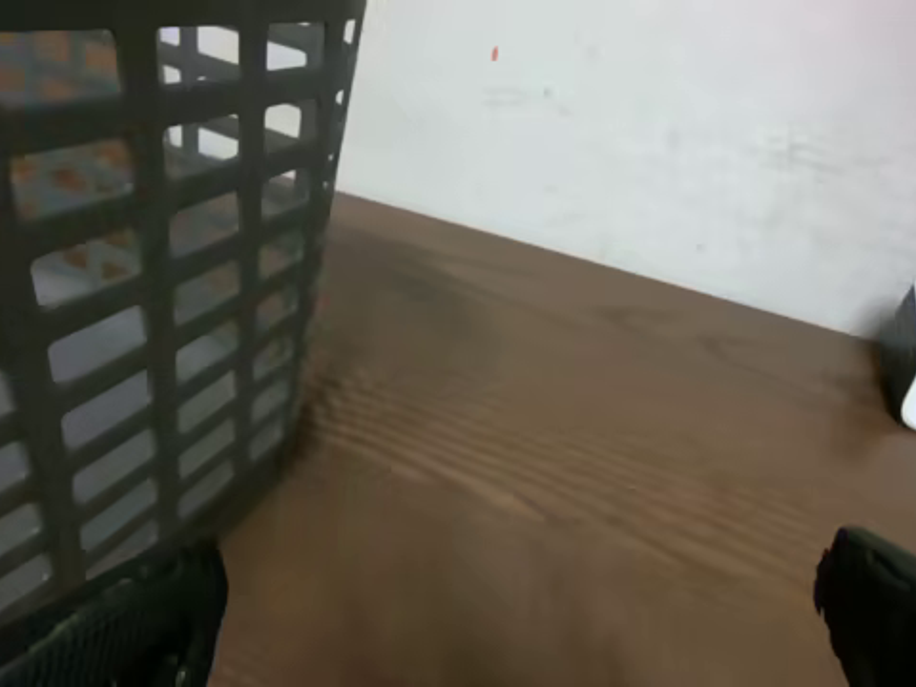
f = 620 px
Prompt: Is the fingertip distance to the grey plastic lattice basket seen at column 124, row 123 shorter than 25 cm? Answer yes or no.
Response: yes

